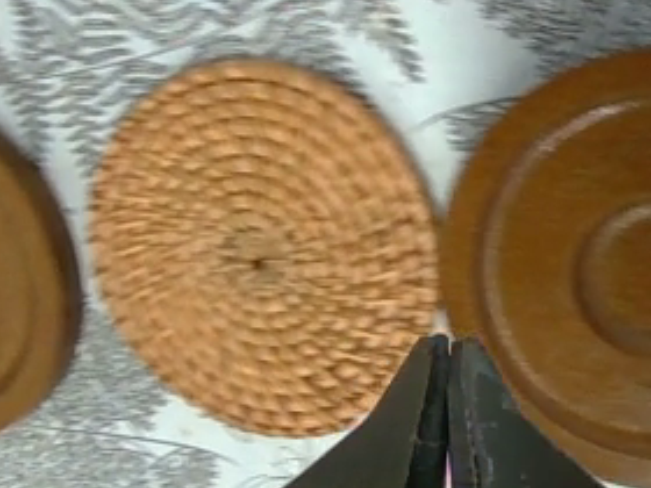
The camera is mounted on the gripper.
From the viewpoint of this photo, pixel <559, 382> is 22.4 cm away.
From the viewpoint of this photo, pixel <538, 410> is 22.8 cm away.
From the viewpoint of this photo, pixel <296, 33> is 24.1 cm away.
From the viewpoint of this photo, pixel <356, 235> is 24.2 cm away.
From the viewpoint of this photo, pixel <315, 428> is 26.3 cm away.
